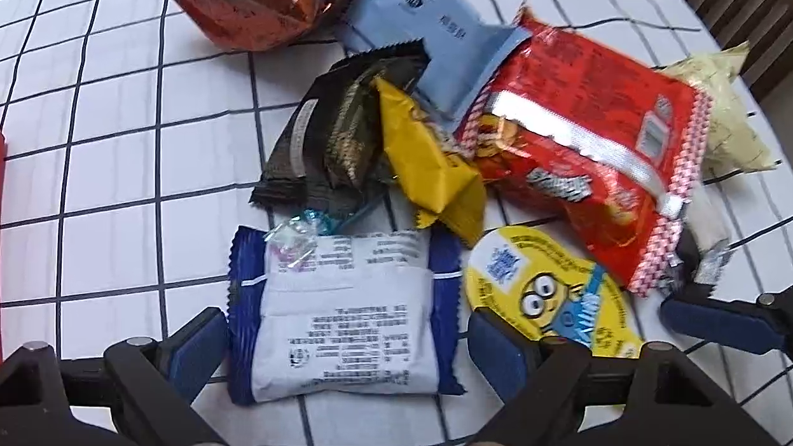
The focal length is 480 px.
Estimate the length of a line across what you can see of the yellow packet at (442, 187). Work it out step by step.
True size ≈ 6.4 cm
Opposite edges: (397, 88), (470, 247)
Size in pixels = √((470 - 397)² + (247 - 88)²) = 175 px
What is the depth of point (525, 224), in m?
0.189
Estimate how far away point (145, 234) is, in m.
0.181
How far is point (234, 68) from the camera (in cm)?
22.1
